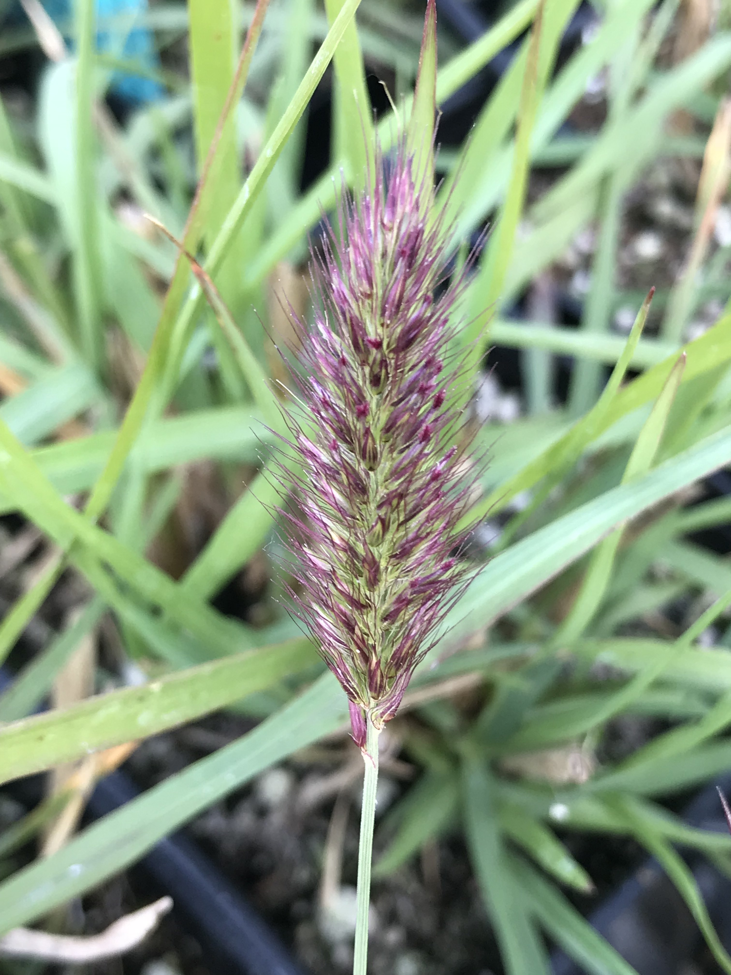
The camera sees the green grass blade at 612,543 at a depth of sixteen centimetres.
Of the fountain grass plume and point 239,755, the camera is closer to the fountain grass plume.
The estimated depth of point 374,517 from the camera is thirteen centimetres.
